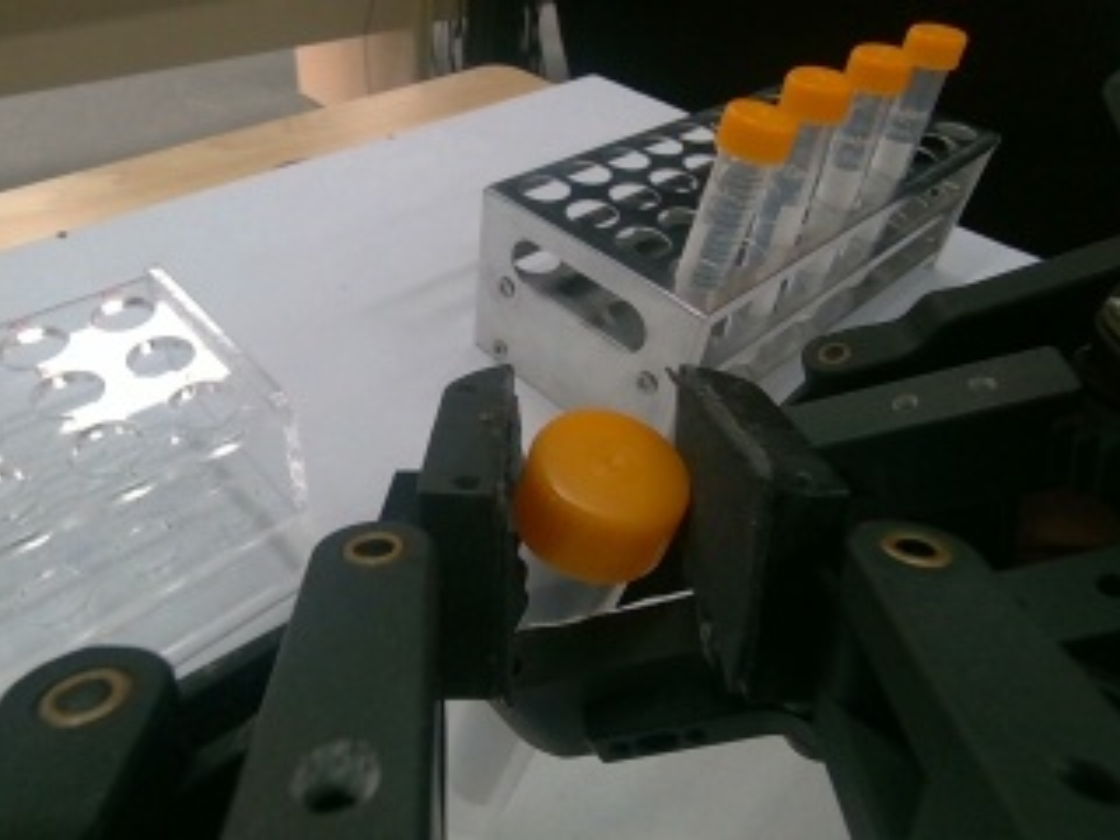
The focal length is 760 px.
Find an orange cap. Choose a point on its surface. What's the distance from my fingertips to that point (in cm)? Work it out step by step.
Where the fingertips would meet: at (586, 463), depth ≈ 11.2 cm
Orange cap: at (603, 481), depth ≈ 8.9 cm
Forward = object depth - fingertip depth = 8.9 - 11.2 = -2.3 cm
Right of the fingertips ≈ 0.0 cm
Down from the fingertips ≈ 0.1 cm
Distance = √(forward² + right² + down²) = √((-2.3)² + 0.0² + 0.1²) = 2.3 cm
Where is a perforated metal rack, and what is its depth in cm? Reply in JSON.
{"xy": [586, 323], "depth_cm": 27.4}
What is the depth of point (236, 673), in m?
0.069
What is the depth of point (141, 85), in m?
2.171
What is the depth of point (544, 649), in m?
0.106
